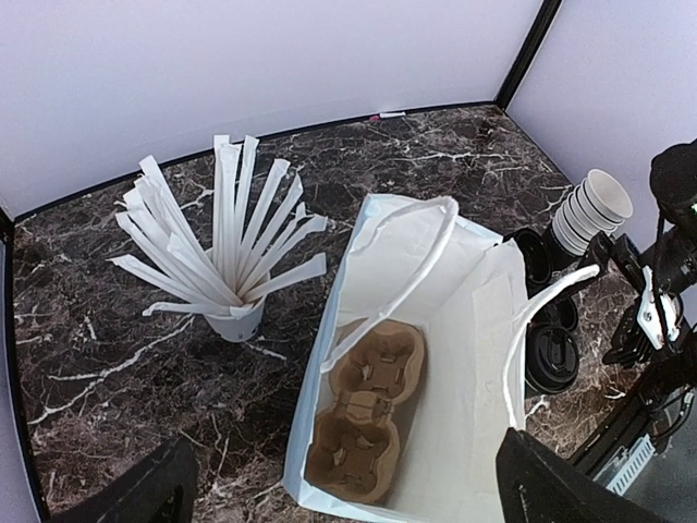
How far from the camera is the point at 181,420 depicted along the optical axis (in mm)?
389

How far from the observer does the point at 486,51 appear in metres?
0.736

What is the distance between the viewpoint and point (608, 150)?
69.0cm

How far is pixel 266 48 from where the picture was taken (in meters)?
0.525

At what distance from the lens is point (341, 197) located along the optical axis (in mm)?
600

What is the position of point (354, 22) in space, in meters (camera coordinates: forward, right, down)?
(0.551, 0.026, -0.413)

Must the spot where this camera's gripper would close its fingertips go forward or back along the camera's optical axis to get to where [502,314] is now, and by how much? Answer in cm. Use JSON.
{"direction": "forward", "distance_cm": 15.4}

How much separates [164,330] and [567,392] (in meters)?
0.586

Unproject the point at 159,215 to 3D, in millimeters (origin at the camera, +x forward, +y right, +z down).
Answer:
(302, -158, -42)

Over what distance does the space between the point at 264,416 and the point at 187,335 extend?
5.57 inches

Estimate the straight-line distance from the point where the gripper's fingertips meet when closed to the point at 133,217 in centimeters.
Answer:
25.6

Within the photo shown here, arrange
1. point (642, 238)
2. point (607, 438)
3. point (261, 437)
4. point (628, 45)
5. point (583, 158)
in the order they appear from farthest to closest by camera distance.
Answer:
point (583, 158)
point (642, 238)
point (628, 45)
point (607, 438)
point (261, 437)

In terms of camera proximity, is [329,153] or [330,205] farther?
[329,153]

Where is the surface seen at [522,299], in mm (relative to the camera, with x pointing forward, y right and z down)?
(233, 124, 24)

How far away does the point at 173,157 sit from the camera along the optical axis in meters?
0.612

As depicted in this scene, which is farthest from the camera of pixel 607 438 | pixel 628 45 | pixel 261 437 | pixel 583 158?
pixel 583 158

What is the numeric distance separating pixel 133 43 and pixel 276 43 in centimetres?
22.6

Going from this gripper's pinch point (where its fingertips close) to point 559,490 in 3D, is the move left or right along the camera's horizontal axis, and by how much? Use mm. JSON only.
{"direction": "right", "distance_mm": 47}

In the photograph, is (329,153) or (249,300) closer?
(249,300)

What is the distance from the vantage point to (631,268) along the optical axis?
271 mm

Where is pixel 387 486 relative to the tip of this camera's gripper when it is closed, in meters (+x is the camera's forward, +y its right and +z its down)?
(0.232, 0.045, 0.168)

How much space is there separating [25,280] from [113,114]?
29.3cm

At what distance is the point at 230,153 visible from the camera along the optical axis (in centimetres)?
31.0

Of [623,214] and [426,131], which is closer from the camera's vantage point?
[623,214]

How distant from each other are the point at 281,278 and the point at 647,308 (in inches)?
12.54

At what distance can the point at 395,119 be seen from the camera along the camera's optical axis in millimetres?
741

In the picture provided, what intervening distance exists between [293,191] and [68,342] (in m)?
0.377
